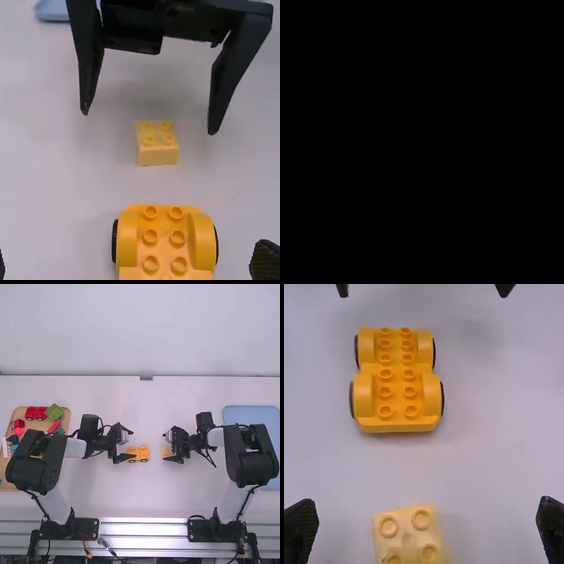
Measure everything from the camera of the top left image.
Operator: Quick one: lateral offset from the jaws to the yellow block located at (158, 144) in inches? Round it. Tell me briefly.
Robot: For the yellow block located at (158, 144): 1 inch right.
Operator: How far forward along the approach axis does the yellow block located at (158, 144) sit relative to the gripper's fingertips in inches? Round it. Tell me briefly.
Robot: Something like 5 inches.
